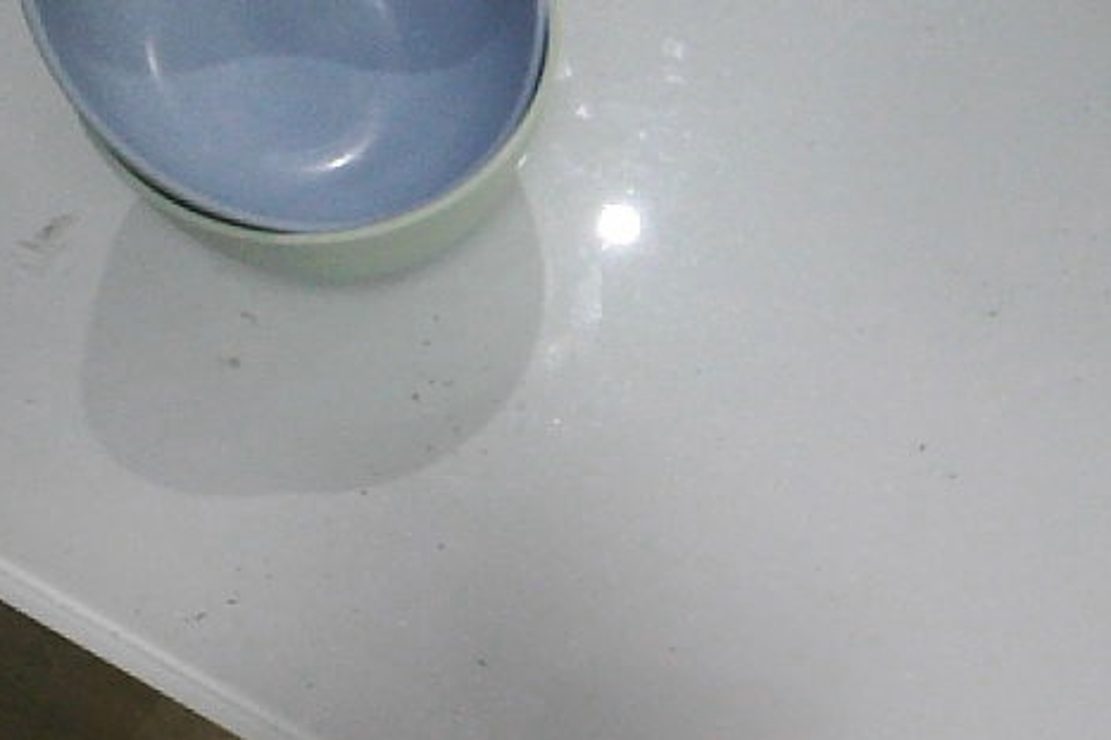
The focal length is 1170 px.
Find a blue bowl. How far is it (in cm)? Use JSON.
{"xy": [293, 117], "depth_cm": 36.6}
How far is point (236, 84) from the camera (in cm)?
36.5
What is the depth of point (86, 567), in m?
0.337
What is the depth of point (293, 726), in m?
0.324
